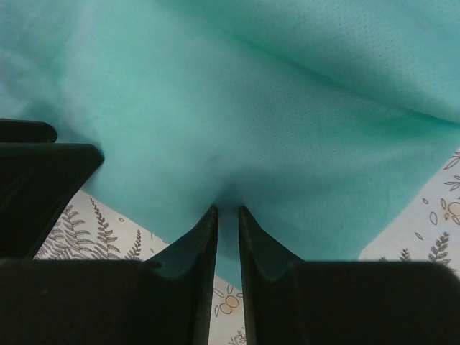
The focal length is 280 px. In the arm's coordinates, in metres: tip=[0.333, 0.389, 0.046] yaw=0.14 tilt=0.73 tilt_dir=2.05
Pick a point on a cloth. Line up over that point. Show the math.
Cloth: at (309, 113)
Spot straight below the gripper: (229, 209)
Error right in the image ~ 0.039 m
Error up in the image ~ 0.050 m
Image right, in the arm's axes = (cos(yaw), sin(yaw)) = (cos(0.14), sin(0.14)) = (0.990, 0.140)
Image up, in the arm's axes = (-sin(yaw), cos(yaw)) = (-0.140, 0.990)
Move = error right * image right + error up * image up = 0.039 * (0.990, 0.140) + 0.050 * (-0.140, 0.990) = (0.032, 0.055) m
Goal = tip + move = (0.333, 0.389) + (0.032, 0.055) = (0.365, 0.444) m
Length of the move = sqrt(0.032**2 + 0.055**2) = 0.064 m
Lined up before the move (within 0.02 m)? 0.064 >= 0.02, so no
